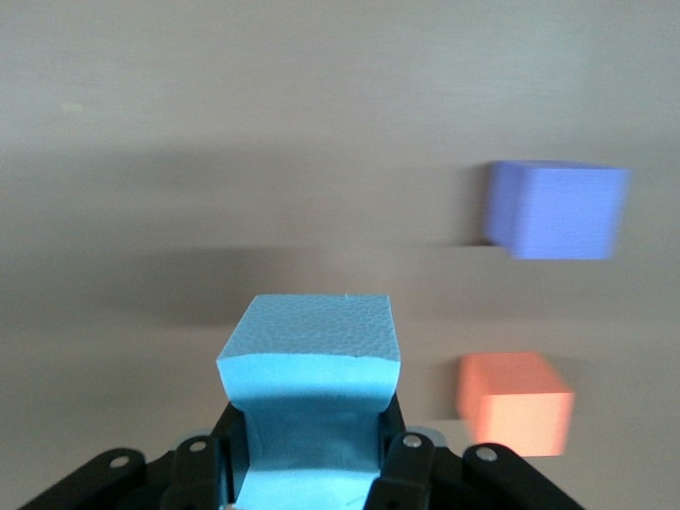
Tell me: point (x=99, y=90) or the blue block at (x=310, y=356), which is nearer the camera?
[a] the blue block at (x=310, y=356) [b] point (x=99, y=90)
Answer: [a]
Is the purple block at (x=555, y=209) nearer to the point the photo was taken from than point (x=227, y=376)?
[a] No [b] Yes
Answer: [a]
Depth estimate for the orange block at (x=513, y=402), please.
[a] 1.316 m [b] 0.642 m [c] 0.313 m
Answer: [c]
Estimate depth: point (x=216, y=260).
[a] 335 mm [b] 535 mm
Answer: [a]
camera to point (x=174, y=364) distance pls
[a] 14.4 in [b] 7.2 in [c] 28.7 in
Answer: [a]
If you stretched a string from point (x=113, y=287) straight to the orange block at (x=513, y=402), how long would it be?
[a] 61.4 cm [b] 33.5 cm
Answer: [b]
